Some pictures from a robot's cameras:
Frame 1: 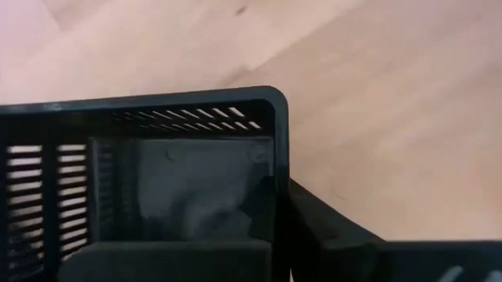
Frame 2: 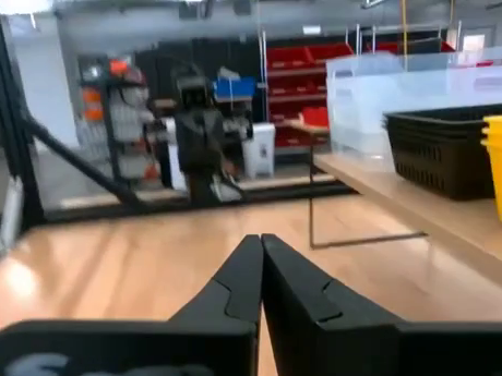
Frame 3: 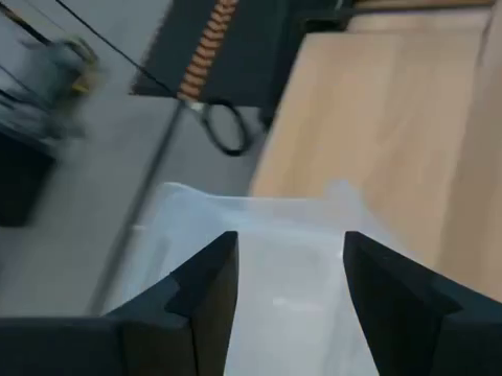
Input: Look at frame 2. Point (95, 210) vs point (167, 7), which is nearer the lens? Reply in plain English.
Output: Depth-wise, of point (95, 210) and point (167, 7), the nearer is point (95, 210).
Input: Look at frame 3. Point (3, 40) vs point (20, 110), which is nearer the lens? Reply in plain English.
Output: Checking point (3, 40) against point (20, 110), the one with less depth is point (20, 110).
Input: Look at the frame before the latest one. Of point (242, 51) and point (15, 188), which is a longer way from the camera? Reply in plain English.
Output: Of point (242, 51) and point (15, 188), the more remote from the camera is point (242, 51).
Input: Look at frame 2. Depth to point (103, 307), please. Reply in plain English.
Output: The camera is separated from point (103, 307) by 41.9 centimeters.
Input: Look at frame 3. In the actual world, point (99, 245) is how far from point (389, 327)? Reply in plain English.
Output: From point (99, 245) to point (389, 327) it is 193.0 centimeters.
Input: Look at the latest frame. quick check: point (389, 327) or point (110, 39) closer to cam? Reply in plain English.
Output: Of point (389, 327) and point (110, 39), the lower depth value goes to point (389, 327).
